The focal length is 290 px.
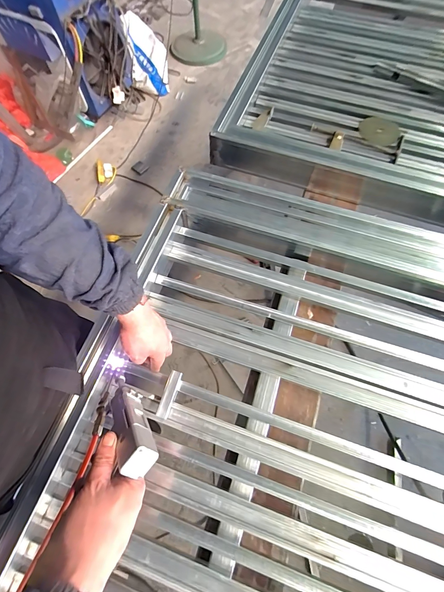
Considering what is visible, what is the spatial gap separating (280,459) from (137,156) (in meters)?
1.743

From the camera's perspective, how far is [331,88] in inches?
33.53

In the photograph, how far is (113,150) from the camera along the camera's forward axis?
5.678 ft

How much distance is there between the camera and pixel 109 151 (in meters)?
1.748

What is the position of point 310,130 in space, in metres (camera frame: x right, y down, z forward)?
(0.239, -0.449, 0.784)

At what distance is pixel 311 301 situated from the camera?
616mm

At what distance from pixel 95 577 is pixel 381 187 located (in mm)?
850

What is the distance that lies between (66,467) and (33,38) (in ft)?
6.128

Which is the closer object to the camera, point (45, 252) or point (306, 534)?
point (45, 252)

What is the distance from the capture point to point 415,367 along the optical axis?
565 mm

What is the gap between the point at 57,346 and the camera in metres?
0.406

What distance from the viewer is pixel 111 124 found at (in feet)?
5.988

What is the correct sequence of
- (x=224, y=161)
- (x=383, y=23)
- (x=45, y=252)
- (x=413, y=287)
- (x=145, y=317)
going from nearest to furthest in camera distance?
(x=45, y=252), (x=145, y=317), (x=413, y=287), (x=224, y=161), (x=383, y=23)

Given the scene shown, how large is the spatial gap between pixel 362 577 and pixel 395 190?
0.748 meters

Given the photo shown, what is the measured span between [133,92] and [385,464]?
7.311 feet

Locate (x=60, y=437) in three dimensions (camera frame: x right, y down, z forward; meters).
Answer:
(-0.279, 0.245, 0.496)

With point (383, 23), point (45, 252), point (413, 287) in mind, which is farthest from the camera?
point (383, 23)

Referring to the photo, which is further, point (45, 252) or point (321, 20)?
point (321, 20)

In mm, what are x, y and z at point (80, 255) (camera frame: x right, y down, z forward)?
(-176, -50, 354)

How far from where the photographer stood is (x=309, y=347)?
575 millimetres

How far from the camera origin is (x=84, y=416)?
0.521 meters

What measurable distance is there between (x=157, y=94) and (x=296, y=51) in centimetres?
123.7
